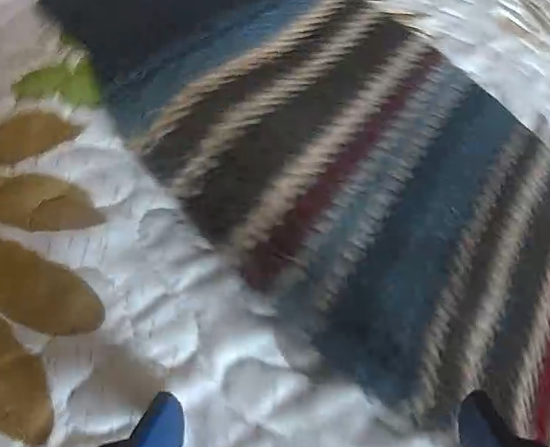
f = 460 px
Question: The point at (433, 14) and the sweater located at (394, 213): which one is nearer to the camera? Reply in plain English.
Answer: The closer one is the sweater located at (394, 213).

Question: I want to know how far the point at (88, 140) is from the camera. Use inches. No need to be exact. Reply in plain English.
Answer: 6 inches or so.

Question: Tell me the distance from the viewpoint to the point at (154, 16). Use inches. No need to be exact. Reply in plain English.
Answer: Approximately 7 inches.

